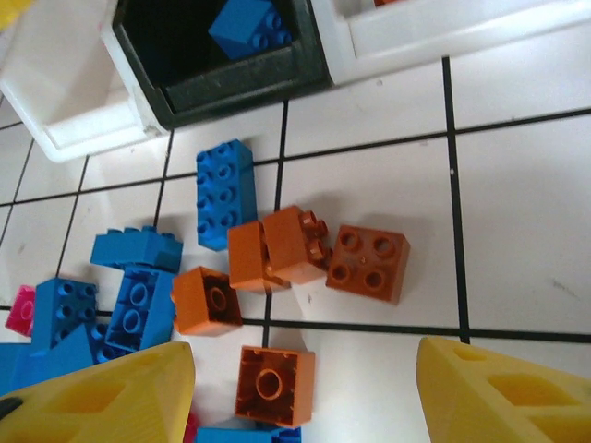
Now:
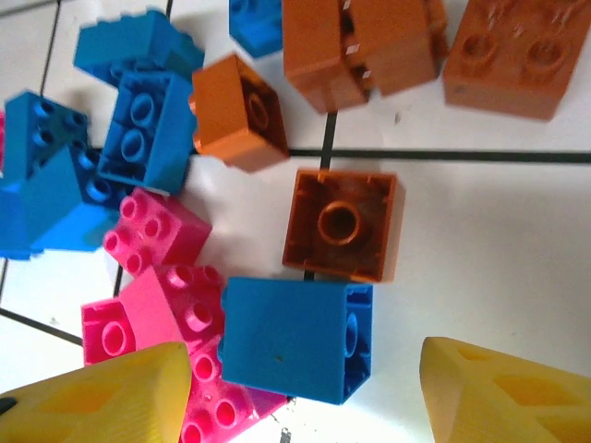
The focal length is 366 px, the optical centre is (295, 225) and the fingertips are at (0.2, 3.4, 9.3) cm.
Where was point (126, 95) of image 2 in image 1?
[127, 282]
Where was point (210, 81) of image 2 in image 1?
[183, 284]
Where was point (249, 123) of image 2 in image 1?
[210, 314]
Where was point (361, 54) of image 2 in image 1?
[275, 272]
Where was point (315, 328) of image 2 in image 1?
out of view
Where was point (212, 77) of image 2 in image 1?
[185, 282]
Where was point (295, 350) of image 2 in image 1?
out of view
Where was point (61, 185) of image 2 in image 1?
[77, 353]
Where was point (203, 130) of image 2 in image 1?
[180, 320]
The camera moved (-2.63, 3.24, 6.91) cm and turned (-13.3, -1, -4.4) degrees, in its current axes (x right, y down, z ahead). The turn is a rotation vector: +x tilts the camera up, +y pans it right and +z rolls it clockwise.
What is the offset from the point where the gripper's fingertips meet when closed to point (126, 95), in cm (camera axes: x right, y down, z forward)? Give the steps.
In image 1: (127, 282)
Lens distortion: small
Corrected for the turn = (127, 282) rotated by (13.3, 1, 4.4) degrees = (135, 184)
Shift in y = 184 - 95 = 89 px
Pixels from centre = 184 - 225 = -41 px
Depth = (focal length * move down - pixels from centre * move ahead) / shift = (366 * 3.24 - (-41) * 6.91) / 89 = (1185.84 - (-283.31)) / 89 = 1469.15 / 89 = 16.5 cm
Right of the camera = (x - centre x) * depth / focal length = (126 - 295) * 16.5 / 366 = -7.6 cm
Down from the camera = (y - centre y) * depth / focal length = (95 - 225) * 16.5 / 366 = -5.9 cm
From the fingertips = (right, down, depth) - fingertips = (-7.6, -5.9, 16.5) - (0.2, 3.4, 9.3) = (-7.8, -9.3, 7.2) cm
Between the fingers? no
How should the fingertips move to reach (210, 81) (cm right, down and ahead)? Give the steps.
In image 1: (183, 284)
Lens distortion: small
Corrected for the turn = (183, 284) rotated by (13.3, 1, 4.4) degrees = (190, 190)
Shift in y = 190 - 81 = 109 px
Pixels from centre = 190 - 225 = -35 px
Depth = (focal length * move down - pixels from centre * move ahead) / shift = (366 * 3.24 - (-35) * 6.91) / 109 = (1185.84 - (-241.85)) / 109 = 1427.69 / 109 = 13.1 cm
Right of the camera = (x - centre x) * depth / focal length = (210 - 295) * 13.1 / 366 = -3.0 cm
Down from the camera = (y - centre y) * depth / focal length = (81 - 225) * 13.1 / 366 = -5.2 cm
From the fingertips = (right, down, depth) - fingertips = (-3.0, -5.2, 13.1) - (0.2, 3.4, 9.3) = (-3.2, -8.6, 3.8) cm
Between the fingers? no
